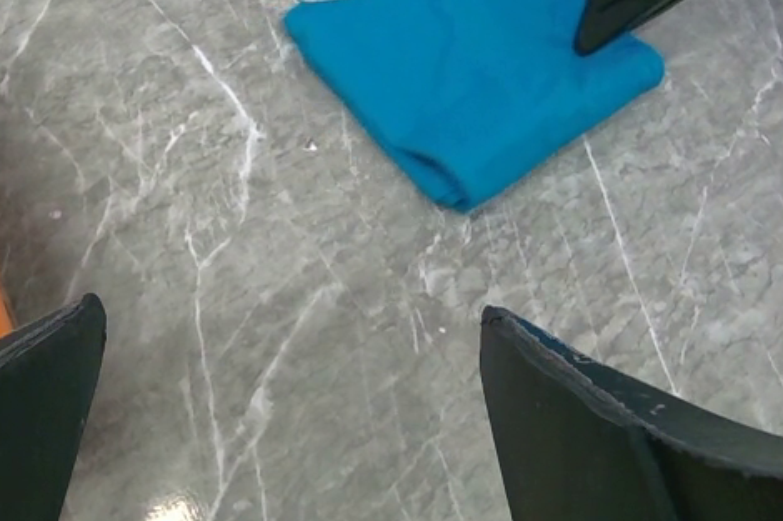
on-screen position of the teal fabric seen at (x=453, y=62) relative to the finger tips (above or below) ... Above.
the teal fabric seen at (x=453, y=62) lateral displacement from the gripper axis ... 10.9 cm right.
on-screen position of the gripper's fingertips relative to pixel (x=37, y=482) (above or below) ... Above.
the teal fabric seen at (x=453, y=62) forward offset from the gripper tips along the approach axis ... 35.1 cm.
